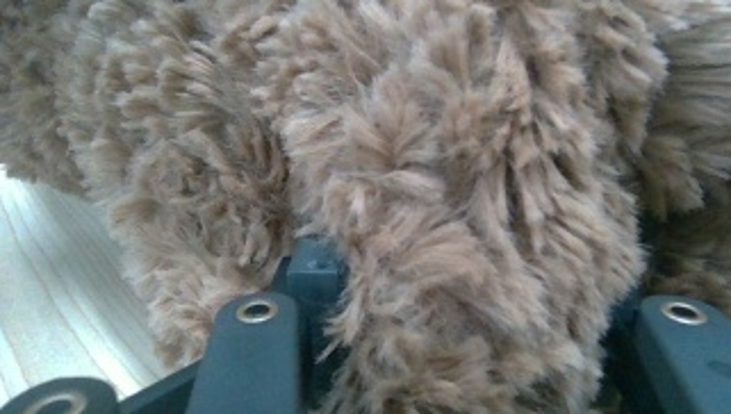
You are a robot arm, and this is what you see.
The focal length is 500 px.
Q1. Is it the case that pixel (472, 142) lies farther from the camera than pixel (181, 244)? (yes/no)
A1. no

Q2. Depth order question: does pixel (540, 210) come after pixel (244, 274) going away from the camera? (yes/no)
A2. no

Q3. Distance from pixel (465, 358) to pixel (326, 98)? A rough figure will do.
A3. 2 inches

Q4. Find the distance between pixel (531, 94) and pixel (181, 244). A rough figure will do.
A4. 3 inches

Q5. How distant is pixel (472, 142) from pixel (244, 274)? A rough figure will do.
A5. 2 inches

Q6. What depth does the camera see pixel (531, 94) at? A rough figure will do.
A6. 3 inches

Q7. Please verify whether the lens is less than 2 inches from pixel (465, 358). (yes/no)
A7. no

Q8. Where along the depth axis is pixel (326, 98), counting from the camera? A rough figure will do.
A8. 3 inches

